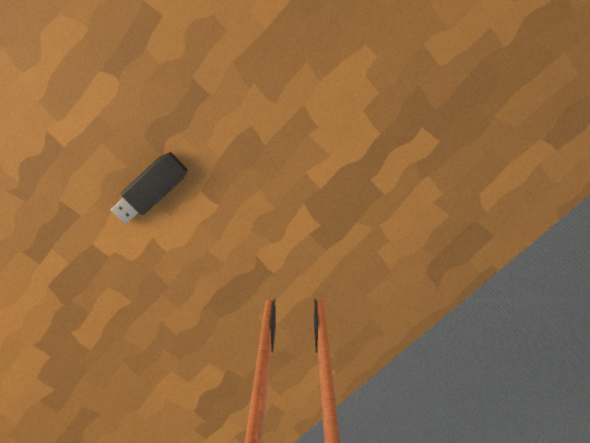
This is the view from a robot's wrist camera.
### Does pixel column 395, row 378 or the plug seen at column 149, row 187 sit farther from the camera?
Pixel column 395, row 378

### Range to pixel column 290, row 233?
About 24.4 cm

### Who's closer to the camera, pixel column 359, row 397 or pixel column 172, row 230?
Pixel column 172, row 230

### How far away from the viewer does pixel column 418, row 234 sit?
About 24.4 cm

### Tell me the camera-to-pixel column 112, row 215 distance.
About 24.1 cm

